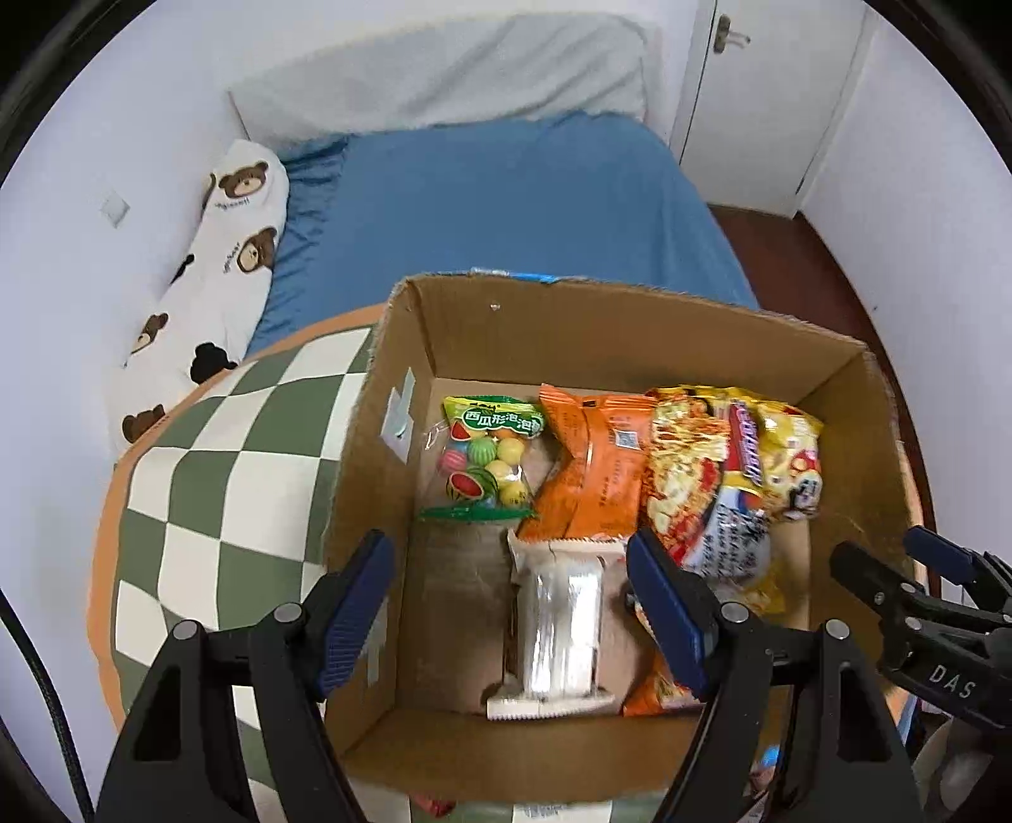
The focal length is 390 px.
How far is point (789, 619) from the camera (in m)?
0.217
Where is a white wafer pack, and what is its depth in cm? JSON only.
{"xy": [560, 627], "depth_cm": 19.5}
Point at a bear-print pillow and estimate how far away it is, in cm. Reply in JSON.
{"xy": [215, 266], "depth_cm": 72.2}
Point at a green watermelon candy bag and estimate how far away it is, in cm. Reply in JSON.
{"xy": [483, 456], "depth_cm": 22.9}
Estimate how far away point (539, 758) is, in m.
0.140
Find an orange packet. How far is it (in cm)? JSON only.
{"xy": [594, 468], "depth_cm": 22.3}
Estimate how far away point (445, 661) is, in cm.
20.9
